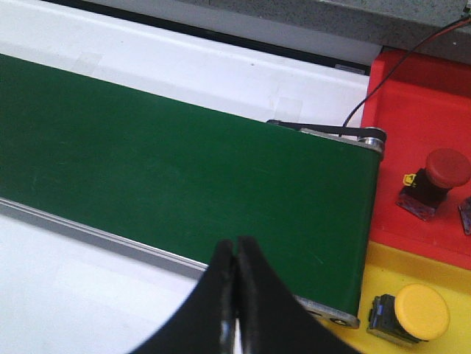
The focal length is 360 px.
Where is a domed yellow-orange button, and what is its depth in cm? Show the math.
Pixel: (421, 309)
Opposite edges: (404, 328), (439, 294)
Apparent size = √((439 − 404)² + (328 − 294)²) = 49 px
True size ≈ 3.7 cm
Distance = focal length × true size ÷ apparent size = 360 × 3.7 ÷ 49 = 27.2 cm
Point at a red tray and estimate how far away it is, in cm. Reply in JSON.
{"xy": [421, 107], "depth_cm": 44.6}
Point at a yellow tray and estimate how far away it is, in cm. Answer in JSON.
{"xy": [391, 268], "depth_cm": 34.6}
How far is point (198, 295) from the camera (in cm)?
8.0
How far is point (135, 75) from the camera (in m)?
0.478
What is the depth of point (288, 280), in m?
0.280
